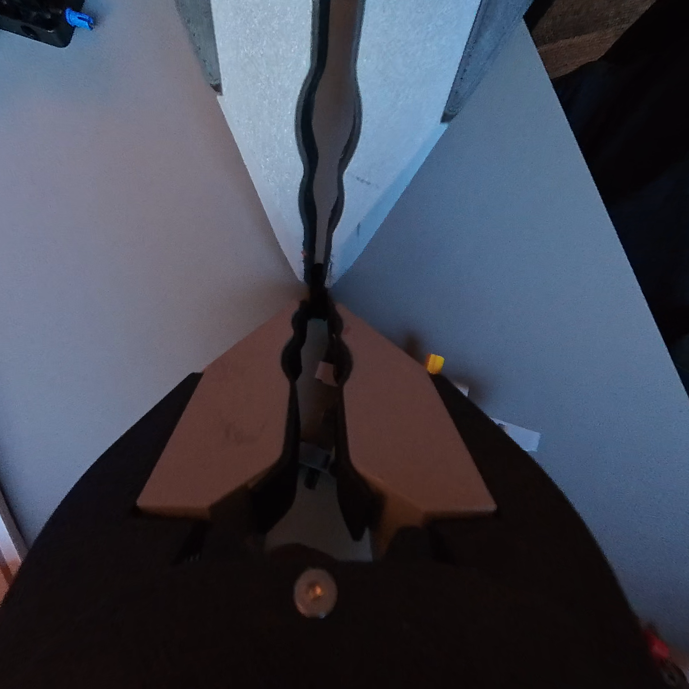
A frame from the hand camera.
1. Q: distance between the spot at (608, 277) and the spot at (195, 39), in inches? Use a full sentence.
The Euclidean distance from the spot at (608, 277) to the spot at (195, 39) measures 7.8 in.
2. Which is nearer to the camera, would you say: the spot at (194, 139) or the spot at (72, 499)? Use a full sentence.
From the camera's viewpoint, the closer of the spot at (194, 139) and the spot at (72, 499) is the spot at (72, 499).
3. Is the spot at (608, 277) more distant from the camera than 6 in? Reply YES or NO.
YES.
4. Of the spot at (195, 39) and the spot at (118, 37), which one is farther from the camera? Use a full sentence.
In terms of distance to the camera, between the spot at (118, 37) and the spot at (195, 39) the larger belongs to the spot at (118, 37).
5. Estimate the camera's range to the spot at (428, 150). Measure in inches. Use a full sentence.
Looking through the camera, the spot at (428, 150) is about 4.0 in away.
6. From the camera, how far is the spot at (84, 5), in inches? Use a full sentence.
Seen from the camera, the spot at (84, 5) lies at a depth of 5.7 in.
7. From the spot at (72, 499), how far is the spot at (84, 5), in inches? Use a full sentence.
The spot at (72, 499) and the spot at (84, 5) are 7.9 in apart.
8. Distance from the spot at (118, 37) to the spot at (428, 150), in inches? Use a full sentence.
From the spot at (428, 150) to the spot at (118, 37) it is 5.9 in.
